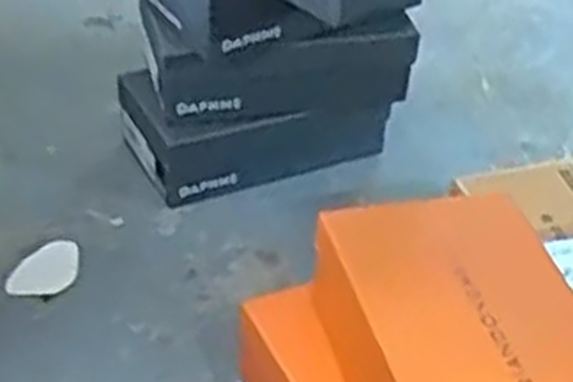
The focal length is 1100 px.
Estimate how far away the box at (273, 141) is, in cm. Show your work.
Opposite edges: (119, 108), (383, 146)
True span ≈ 33.5 cm
Apparent span = √((383 − 119)² + (146 − 108)²) = 267 px
Depth = focal length × true span / apparent span = 1100 × 33.5 / 267 = 138.0 cm
